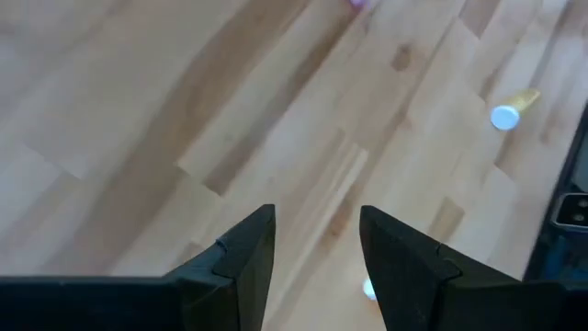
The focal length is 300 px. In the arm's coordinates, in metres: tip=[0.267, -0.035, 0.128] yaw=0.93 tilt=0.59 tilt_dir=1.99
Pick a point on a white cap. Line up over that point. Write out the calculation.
White cap: at (505, 116)
Where the gripper would land: (253, 217)
Gap right in the image ≈ 0.272 m
Gap up in the image ≈ 0.109 m
Image right, in the arm's axes = (cos(yaw), sin(yaw)) = (cos(0.93), sin(0.93)) = (0.598, 0.802)
Image up, in the arm's axes = (-sin(yaw), cos(yaw)) = (-0.802, 0.598)
Move = gap right × image right + gap up × image up = 0.272 × (0.598, 0.802) + 0.109 × (-0.802, 0.598) = (0.075, 0.283) m
New position = tip + move = (0.267, -0.035) + (0.075, 0.283) = (0.342, 0.248) m
Distance to move = √(0.075² + 0.283²) = 0.293 m
Already lined up (within 0.02 m)? 0.293 ≥ 0.02, so no
